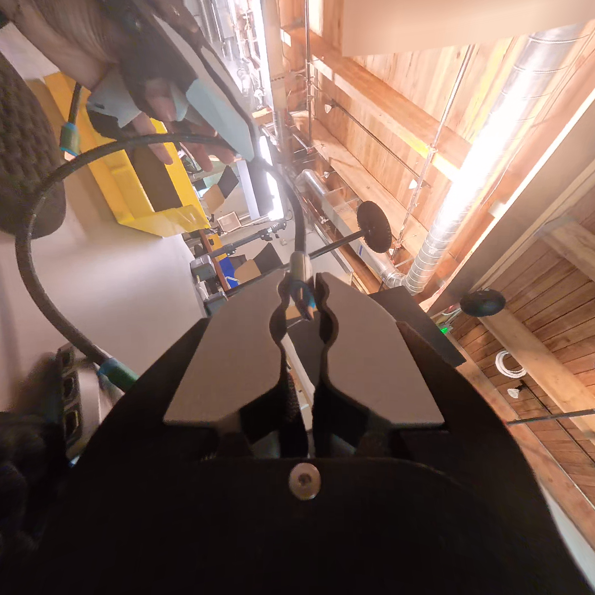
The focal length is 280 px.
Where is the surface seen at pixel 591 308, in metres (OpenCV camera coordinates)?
(2.569, 0.092, 2.343)

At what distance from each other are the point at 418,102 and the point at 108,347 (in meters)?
3.847

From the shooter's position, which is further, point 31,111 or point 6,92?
point 31,111

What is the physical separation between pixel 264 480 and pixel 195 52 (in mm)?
268

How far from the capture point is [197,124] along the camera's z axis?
0.204m

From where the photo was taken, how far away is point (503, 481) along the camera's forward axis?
0.054 metres

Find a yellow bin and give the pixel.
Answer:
[146,183]

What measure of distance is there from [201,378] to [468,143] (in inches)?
136.88

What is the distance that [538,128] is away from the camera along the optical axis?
2080mm

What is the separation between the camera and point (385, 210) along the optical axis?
4.026m

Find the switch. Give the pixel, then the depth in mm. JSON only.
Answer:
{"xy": [72, 389], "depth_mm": 143}

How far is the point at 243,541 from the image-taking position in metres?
0.044

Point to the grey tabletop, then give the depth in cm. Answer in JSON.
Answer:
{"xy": [125, 283], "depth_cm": 32.3}

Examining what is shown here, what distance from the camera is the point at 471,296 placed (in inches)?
113.14

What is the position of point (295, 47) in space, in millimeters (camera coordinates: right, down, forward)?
(-23, -3911, 4208)

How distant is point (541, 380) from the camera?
2.764m

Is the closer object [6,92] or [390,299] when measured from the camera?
[6,92]

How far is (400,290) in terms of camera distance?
2.871 ft

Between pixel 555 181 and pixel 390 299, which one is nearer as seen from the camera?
pixel 390 299

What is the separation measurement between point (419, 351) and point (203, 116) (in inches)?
7.82
